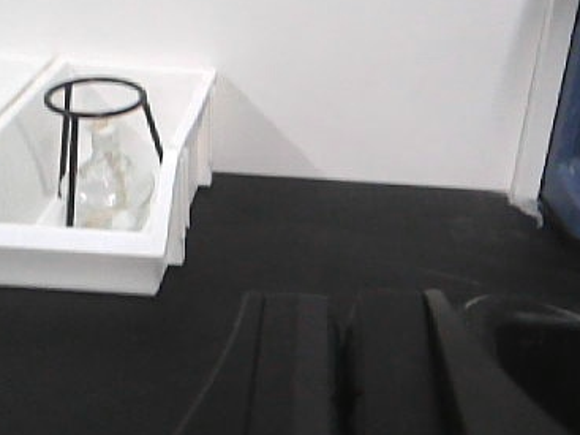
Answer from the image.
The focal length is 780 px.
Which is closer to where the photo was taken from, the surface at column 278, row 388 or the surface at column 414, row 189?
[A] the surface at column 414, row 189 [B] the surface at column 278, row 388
[B] the surface at column 278, row 388
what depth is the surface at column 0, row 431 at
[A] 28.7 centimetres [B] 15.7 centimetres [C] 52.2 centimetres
[C] 52.2 centimetres
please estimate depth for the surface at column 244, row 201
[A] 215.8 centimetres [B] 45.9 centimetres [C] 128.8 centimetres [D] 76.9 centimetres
[D] 76.9 centimetres
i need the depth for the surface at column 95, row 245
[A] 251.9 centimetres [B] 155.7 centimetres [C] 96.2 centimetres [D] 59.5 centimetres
[D] 59.5 centimetres
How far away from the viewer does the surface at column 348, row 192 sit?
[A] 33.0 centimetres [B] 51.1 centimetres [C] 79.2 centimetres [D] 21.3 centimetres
[C] 79.2 centimetres
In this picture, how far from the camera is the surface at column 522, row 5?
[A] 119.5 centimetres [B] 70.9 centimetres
[B] 70.9 centimetres
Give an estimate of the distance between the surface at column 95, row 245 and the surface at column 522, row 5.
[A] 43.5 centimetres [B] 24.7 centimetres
[A] 43.5 centimetres
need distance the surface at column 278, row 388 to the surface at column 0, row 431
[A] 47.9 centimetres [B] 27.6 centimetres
[A] 47.9 centimetres
